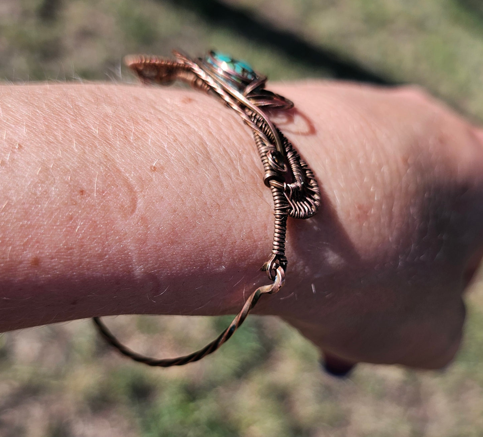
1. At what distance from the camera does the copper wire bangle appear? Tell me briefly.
Roughly 13.6 cm.
